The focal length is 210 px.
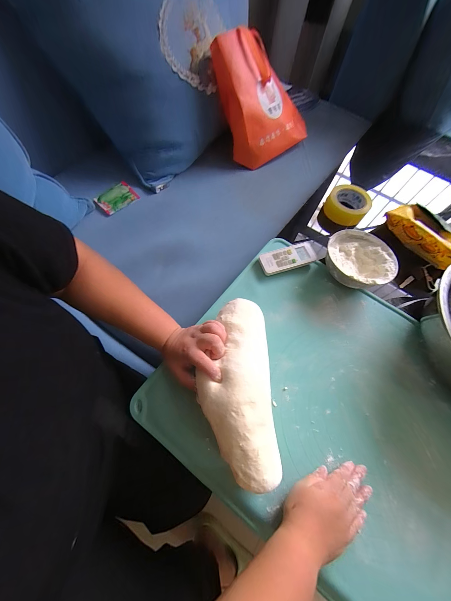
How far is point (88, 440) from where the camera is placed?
0.23 m

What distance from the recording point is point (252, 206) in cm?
65.0

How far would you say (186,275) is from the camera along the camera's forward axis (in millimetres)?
538

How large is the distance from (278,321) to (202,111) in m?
0.71

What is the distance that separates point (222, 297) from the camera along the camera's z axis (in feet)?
1.50

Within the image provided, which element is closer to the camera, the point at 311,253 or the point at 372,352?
the point at 372,352

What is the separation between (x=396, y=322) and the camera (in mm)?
460

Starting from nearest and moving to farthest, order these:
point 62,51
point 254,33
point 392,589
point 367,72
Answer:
1. point 392,589
2. point 62,51
3. point 254,33
4. point 367,72

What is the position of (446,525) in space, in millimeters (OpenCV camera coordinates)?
(333, 339, 320)

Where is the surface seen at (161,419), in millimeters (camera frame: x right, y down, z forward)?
(-108, 200, 359)

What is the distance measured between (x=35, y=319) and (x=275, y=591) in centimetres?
36.5

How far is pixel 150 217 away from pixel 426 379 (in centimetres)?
75.2

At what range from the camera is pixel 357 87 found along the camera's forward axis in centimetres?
99.8

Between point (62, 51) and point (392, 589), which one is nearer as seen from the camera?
point (392, 589)

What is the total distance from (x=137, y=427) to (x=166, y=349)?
0.14 meters

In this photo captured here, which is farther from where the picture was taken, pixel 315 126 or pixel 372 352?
pixel 315 126

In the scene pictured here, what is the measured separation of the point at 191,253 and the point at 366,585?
2.136 ft

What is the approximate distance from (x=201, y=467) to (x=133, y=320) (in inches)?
10.14

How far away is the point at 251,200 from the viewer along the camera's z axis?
2.161 feet

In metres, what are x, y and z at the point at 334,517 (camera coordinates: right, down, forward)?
(0.144, 0.286, 0.280)

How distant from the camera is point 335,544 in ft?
0.88

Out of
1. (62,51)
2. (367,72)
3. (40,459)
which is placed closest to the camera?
(40,459)

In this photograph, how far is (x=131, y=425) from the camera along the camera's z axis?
0.34 m
